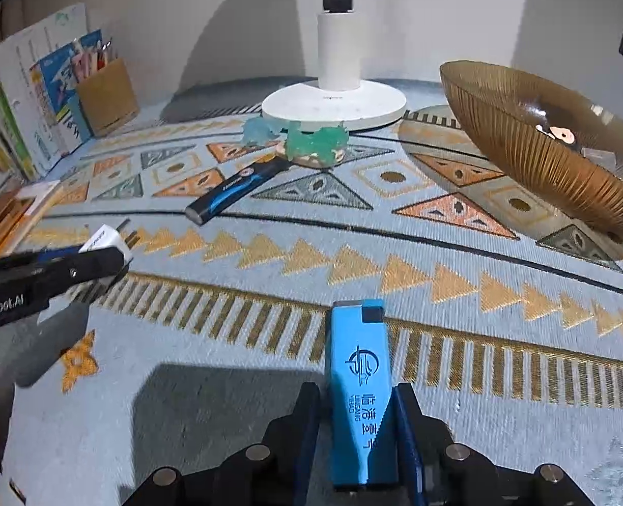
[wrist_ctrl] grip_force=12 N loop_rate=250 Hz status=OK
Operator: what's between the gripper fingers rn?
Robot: A blue lighter-like item
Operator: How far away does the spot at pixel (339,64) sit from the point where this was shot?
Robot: About 31.1 cm
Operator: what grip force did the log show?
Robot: 12 N
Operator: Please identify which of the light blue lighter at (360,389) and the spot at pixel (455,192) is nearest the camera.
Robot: The light blue lighter at (360,389)
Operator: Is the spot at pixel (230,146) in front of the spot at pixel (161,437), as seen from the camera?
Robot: No
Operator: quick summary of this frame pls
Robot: A black gripper works over a table with a patterned grey cloth, with a large bronze-coloured bowl, small objects and some books around it.
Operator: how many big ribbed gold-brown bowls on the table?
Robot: There is one.
